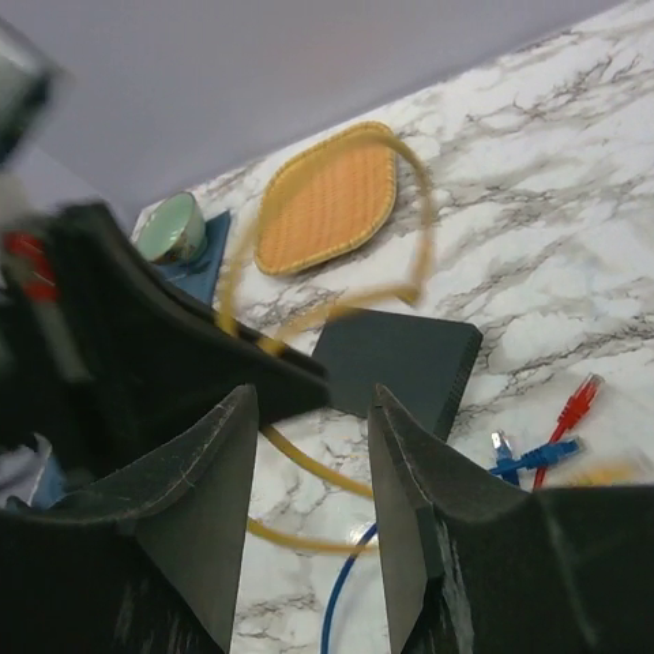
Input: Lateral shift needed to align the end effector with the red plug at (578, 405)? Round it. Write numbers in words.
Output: eighteen centimetres to the right
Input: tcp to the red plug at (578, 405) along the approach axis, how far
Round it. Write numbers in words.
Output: twelve centimetres
